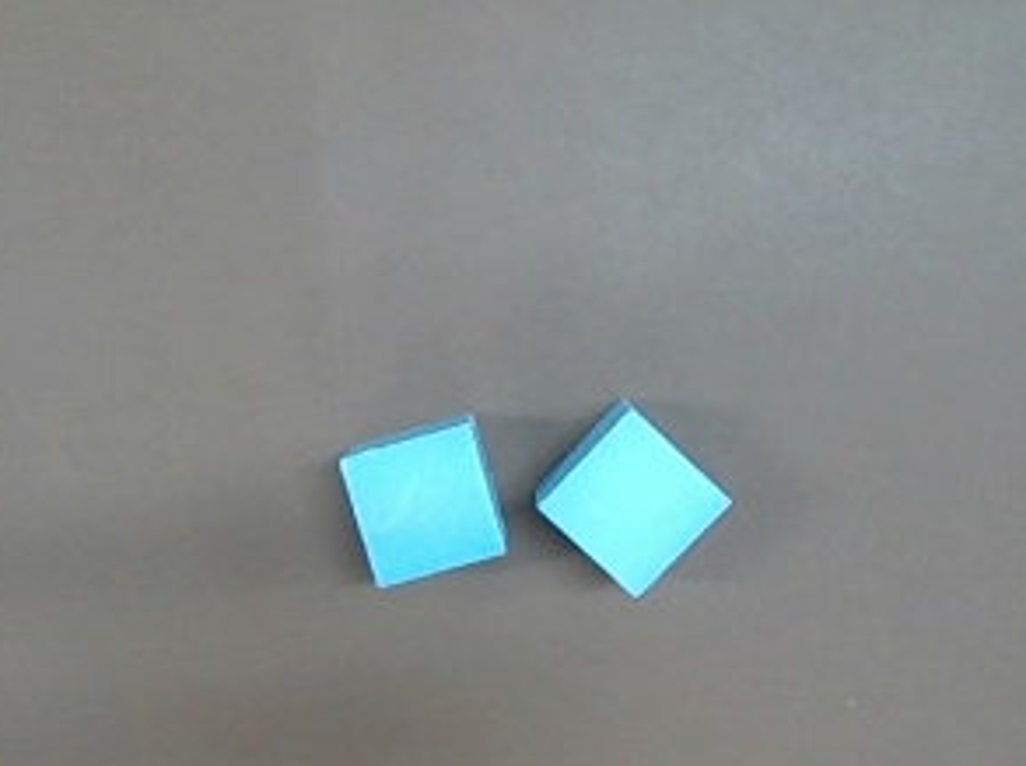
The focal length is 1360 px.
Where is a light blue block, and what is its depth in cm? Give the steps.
Location: (628, 494)
Opposite edges: (576, 450), (685, 549)
Apparent size = √((685 - 576)² + (549 - 450)²) = 147 px
True size ≈ 6.4 cm
Distance = focal length · true size / apparent size = 1360 · 6.4 / 147 = 59.2 cm
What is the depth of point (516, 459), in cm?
64.5
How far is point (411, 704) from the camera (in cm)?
67.0
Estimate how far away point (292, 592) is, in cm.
66.3
